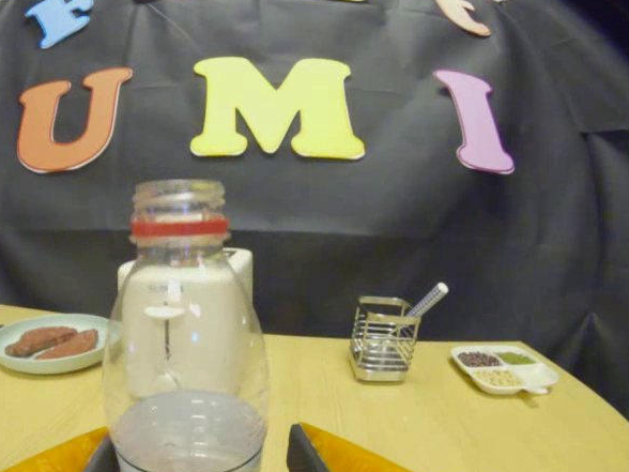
The range from the camera to pixel (209, 310) is 9.8 cm.
Pixel (258, 61) sits 69.6 cm from the camera.
Pixel (49, 465) lies at roughly 6.7 cm from the camera.
Going straight from pixel (113, 69) to pixel (15, 255) covers 58.6 cm.
Pixel (15, 255) lies at roughly 60.1 cm from the camera.
The depth of pixel (4, 413) is 20.1 cm.
